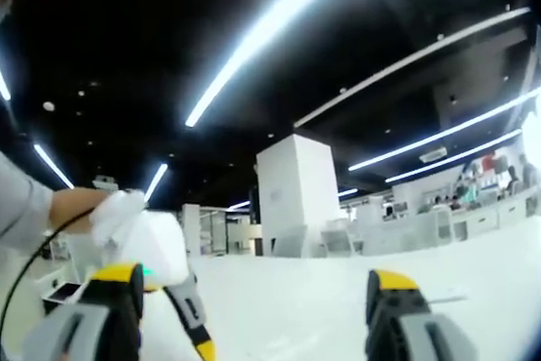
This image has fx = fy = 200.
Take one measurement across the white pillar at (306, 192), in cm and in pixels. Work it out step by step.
Real size: about 137.6 cm
Endpoints: (259, 196), (338, 190)
Size in pixels = sqrt((338 - 259)^2 + (196 - 190)^2) = 79 px
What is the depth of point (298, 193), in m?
2.88
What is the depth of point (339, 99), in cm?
264.3
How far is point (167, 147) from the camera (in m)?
3.57
